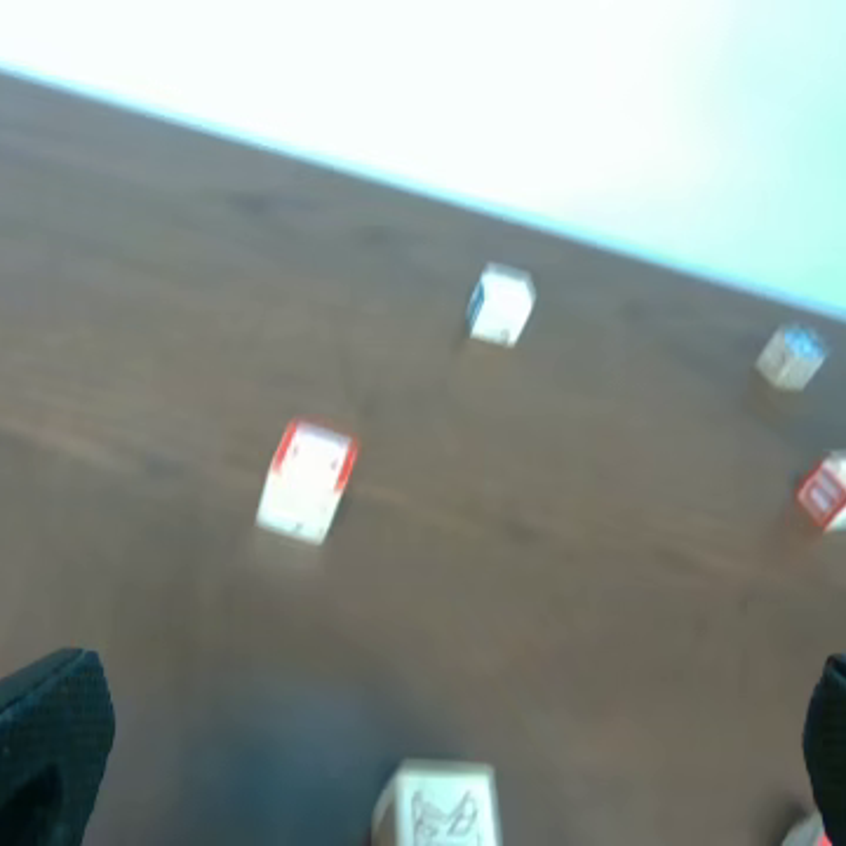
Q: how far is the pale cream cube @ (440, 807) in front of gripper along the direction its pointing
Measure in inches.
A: 3.2 inches
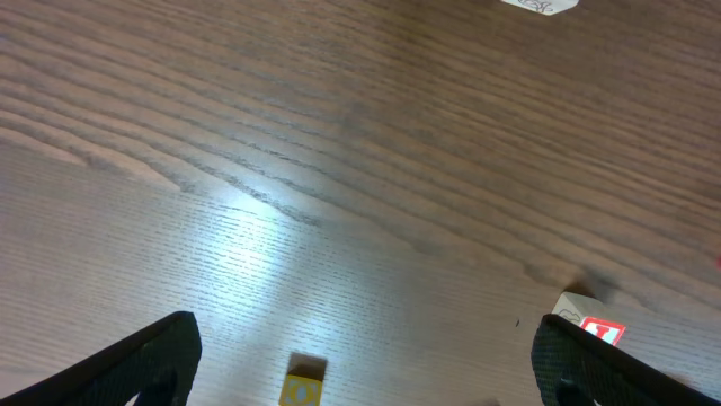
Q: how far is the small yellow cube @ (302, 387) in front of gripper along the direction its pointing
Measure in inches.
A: 4.7 inches
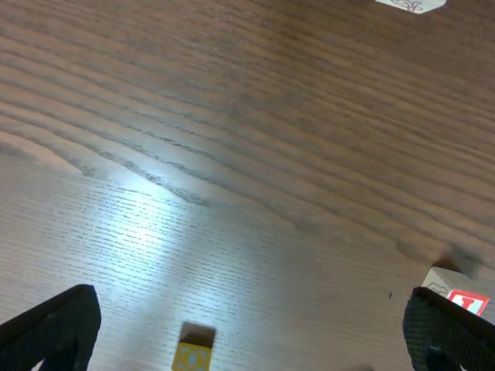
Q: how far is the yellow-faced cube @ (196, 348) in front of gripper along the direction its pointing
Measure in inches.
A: 4.9 inches
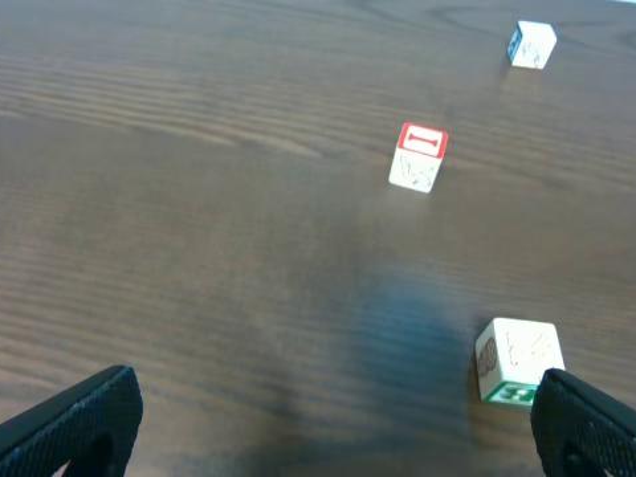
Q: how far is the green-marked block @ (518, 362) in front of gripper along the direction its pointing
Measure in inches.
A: 3.0 inches
